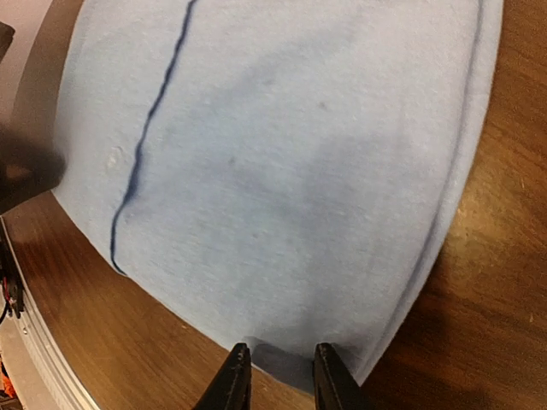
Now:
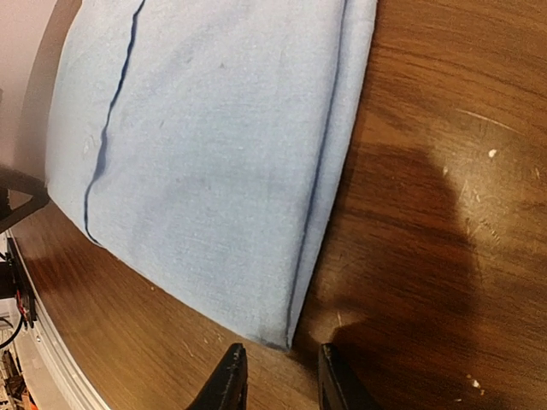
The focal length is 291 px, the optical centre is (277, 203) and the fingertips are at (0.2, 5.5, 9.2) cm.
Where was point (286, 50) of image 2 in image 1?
[406, 110]
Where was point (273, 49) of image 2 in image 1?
[390, 104]
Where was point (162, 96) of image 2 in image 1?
[227, 120]
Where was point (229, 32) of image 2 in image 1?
[327, 61]
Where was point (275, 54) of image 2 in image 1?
[393, 110]
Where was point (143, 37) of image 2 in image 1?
[199, 34]
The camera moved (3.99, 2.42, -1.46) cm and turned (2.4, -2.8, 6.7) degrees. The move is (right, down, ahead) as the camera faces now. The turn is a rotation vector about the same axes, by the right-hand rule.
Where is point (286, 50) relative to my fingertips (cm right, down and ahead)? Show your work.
Same point in image 1: (406, 110)
Lens distortion: too large to triangulate
Depth by eye: about 9.5 cm
Right of the camera: about 0.3 cm
Down from the camera: about -5.5 cm
From the fingertips = (right, down, depth) - fingertips = (0.3, -5.5, 9.5) - (0.2, 5.5, 9.2) = (0.1, -11.0, 0.3) cm
If I closed now, would that point be between the fingertips? no
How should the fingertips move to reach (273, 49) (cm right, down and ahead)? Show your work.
Same point in image 1: (390, 104)
Lens distortion: too large to triangulate
Depth by eye: about 9.8 cm
Right of the camera: about -0.2 cm
Down from the camera: about -5.7 cm
From the fingertips = (right, down, depth) - fingertips = (-0.2, -5.7, 9.8) - (0.2, 5.5, 9.2) = (-0.4, -11.2, 0.6) cm
If I closed now, would that point be between the fingertips? no
